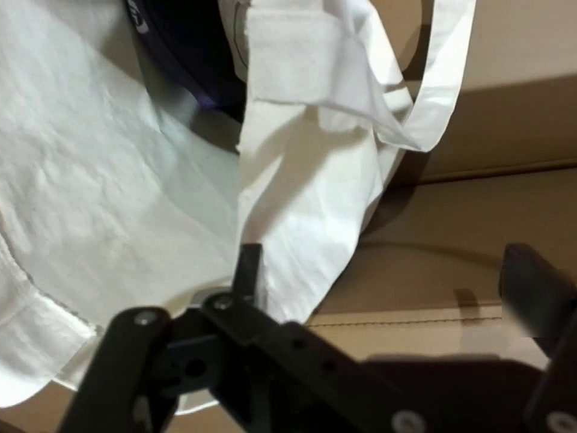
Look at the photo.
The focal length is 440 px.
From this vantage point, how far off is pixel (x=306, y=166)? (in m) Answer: 0.206
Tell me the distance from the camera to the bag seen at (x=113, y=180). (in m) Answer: 0.292
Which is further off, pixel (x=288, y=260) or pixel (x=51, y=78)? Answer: pixel (x=51, y=78)
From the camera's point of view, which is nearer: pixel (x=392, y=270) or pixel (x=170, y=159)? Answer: pixel (x=392, y=270)
